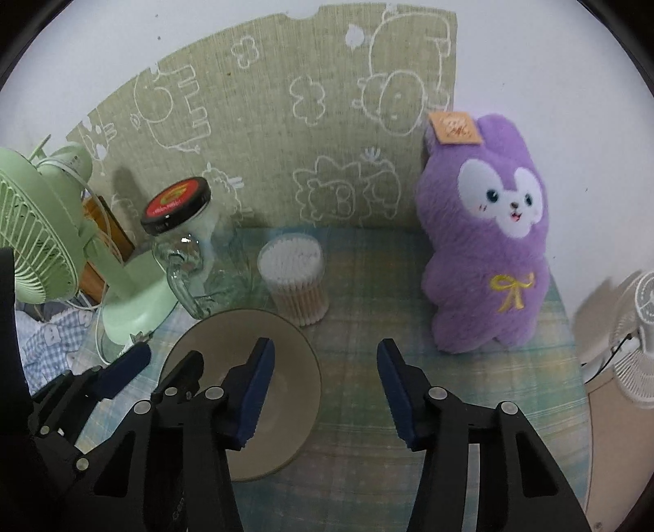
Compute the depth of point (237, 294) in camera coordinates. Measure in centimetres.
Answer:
25.1
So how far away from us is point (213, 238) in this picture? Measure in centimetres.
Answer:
19.9
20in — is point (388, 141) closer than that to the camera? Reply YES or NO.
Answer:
YES
